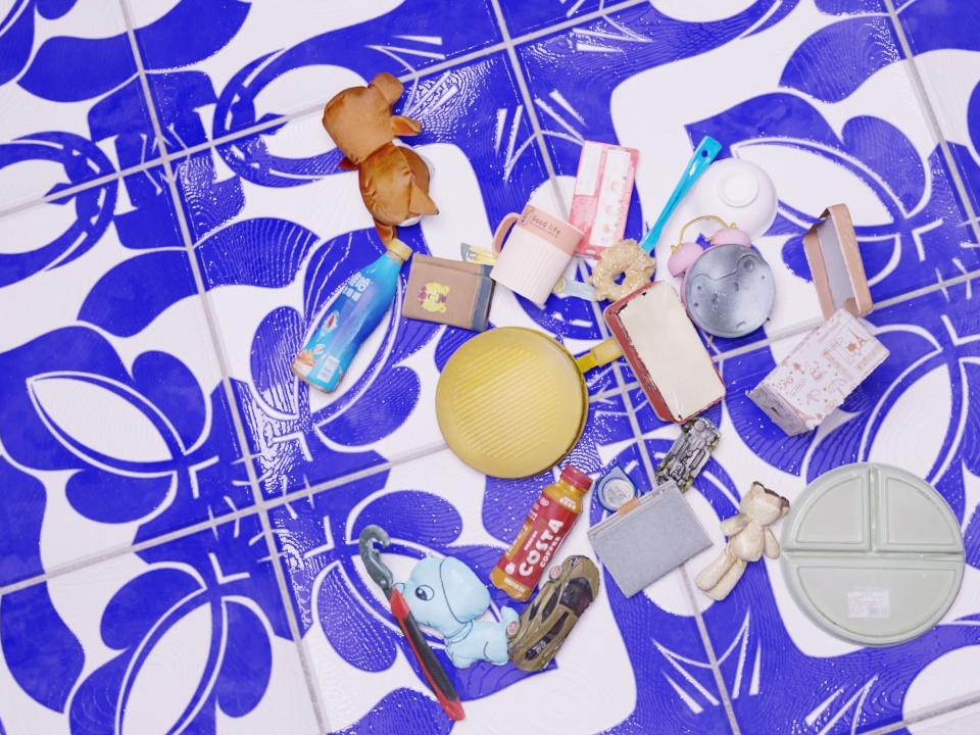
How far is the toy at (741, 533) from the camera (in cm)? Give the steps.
Edge pixels: (783, 497), (705, 594)
Actual size ≈ 15.5 cm
Size in pixels = √((783 - 705)² + (594 - 497)²) = 124 px
Focal length ≈ 940 px
Distance = focal length · actual size / size in pixels = 940 · 15.5 / 124 = 117.5 cm
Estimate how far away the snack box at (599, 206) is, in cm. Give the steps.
Edge pixels: (613, 144), (590, 257)
Actual size ≈ 15.2 cm
Size in pixels = √((613 - 590)² + (257 - 144)²) = 115 px
Distance = focal length · actual size / size in pixels = 940 · 15.2 / 115 = 124.2 cm
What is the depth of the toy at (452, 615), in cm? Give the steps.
Edge pixels: (416, 564), (506, 663)
Actual size ≈ 16.8 cm
Size in pixels = √((506 - 416)² + (663 - 564)²) = 134 px
Distance = focal length · actual size / size in pixels = 940 · 16.8 / 134 = 117.9 cm
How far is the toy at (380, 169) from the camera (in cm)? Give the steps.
Edge pixels: (351, 87), (414, 219)
Actual size ≈ 19.1 cm
Size in pixels = √((414 - 351)² + (219 - 87)²) = 146 px
Distance = focal length · actual size / size in pixels = 940 · 19.1 / 146 = 123.0 cm
